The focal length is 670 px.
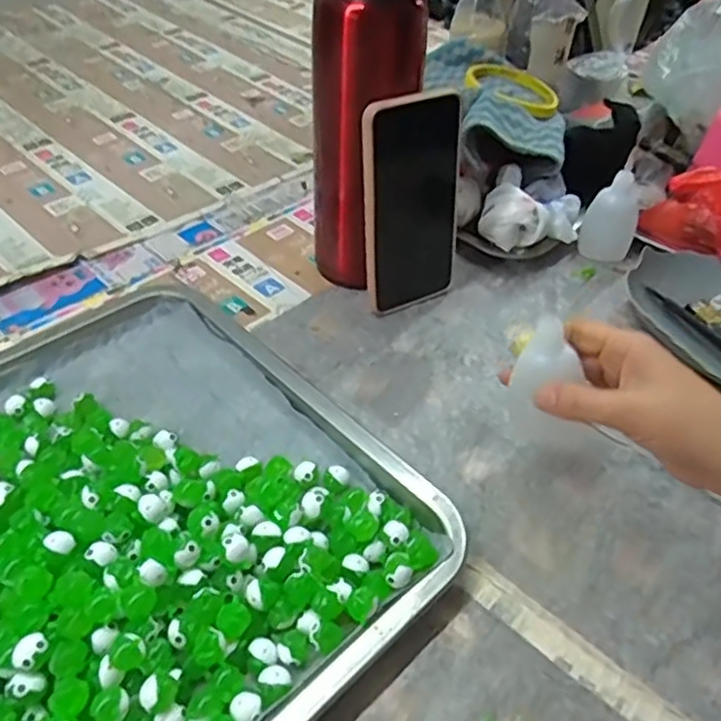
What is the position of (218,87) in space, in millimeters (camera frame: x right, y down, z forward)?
(-172, -332, 808)

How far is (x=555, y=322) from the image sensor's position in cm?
36.7

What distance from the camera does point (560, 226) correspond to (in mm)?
551

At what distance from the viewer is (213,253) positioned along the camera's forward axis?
1.883ft

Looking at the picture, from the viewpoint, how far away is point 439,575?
34.4 cm

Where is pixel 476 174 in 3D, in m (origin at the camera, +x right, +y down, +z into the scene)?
(0.100, -0.159, 0.558)

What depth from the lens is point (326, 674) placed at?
313 mm

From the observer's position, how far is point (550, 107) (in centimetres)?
61.6

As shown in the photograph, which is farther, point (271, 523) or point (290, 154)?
point (290, 154)

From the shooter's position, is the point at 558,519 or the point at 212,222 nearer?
the point at 558,519

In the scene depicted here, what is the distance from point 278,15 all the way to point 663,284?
73.7 centimetres

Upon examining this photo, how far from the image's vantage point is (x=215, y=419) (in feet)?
1.45

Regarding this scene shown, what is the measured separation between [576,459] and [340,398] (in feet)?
0.53

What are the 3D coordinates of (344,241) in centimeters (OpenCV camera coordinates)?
(-1.2, -9.3, 51.8)

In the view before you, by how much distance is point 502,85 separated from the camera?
24.84 inches

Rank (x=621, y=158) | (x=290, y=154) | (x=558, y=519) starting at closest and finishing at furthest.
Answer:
(x=558, y=519) → (x=621, y=158) → (x=290, y=154)

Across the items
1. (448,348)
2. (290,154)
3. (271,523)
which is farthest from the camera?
(290,154)

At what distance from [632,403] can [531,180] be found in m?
0.29

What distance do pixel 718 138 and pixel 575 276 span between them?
18.6cm

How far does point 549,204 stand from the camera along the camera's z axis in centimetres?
55.4

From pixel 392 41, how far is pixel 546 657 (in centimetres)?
37.6

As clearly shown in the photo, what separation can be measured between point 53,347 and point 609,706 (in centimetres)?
40.3
